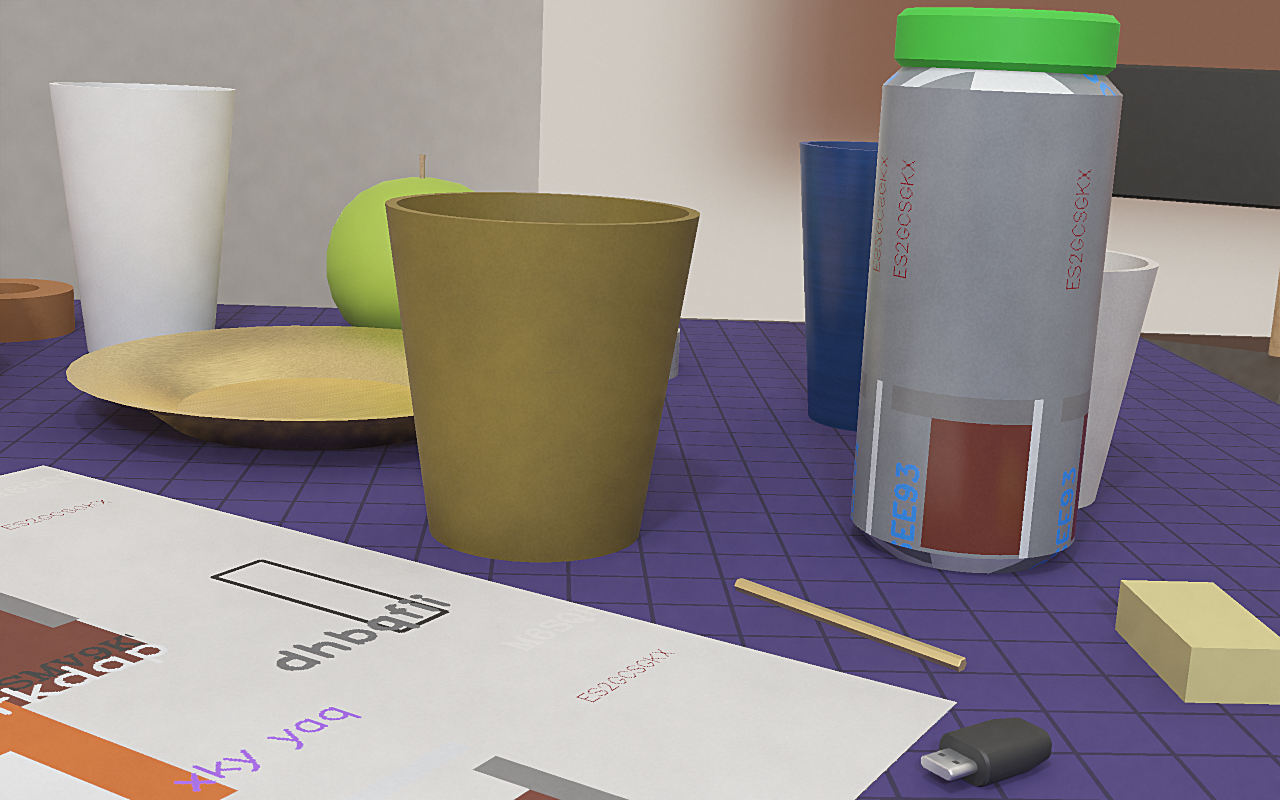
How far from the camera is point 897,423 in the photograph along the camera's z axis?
40.9 centimetres

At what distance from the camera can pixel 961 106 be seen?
384 millimetres

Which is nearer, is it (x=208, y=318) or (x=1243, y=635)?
(x=1243, y=635)

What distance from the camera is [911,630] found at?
0.368 m

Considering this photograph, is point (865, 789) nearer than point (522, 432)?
Yes

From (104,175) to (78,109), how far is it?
0.027 metres

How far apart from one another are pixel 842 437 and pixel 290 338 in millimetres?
227

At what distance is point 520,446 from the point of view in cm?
39.4

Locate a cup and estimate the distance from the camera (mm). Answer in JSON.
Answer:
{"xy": [144, 203], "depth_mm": 617}

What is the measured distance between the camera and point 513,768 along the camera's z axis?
0.945 feet

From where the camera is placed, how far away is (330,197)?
4501mm

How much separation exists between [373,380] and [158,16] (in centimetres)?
351.0

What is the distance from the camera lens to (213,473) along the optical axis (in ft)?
1.561

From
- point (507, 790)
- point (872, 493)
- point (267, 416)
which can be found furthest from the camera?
point (267, 416)

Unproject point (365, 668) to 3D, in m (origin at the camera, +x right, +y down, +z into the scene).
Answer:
(-0.059, 0.058, 0.331)

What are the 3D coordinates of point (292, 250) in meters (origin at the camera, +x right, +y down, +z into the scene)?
(-0.994, -0.428, 4.379)

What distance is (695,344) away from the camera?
726 millimetres

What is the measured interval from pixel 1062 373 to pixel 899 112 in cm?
8.0
